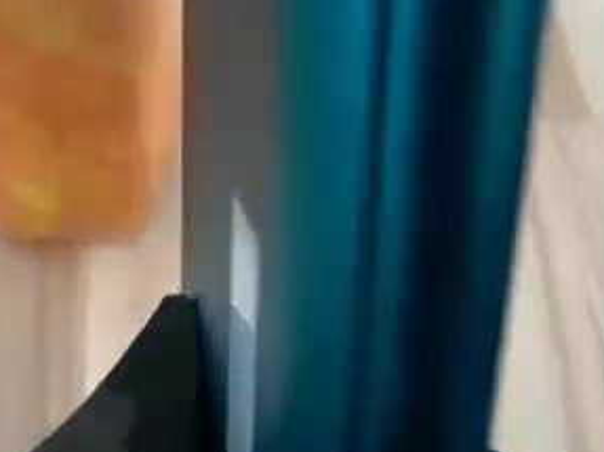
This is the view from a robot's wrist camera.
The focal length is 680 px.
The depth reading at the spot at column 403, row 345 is 48 mm.
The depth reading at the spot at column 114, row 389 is 70 mm.
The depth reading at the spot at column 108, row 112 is 144 mm.
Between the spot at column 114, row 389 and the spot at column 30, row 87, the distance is 84 mm.
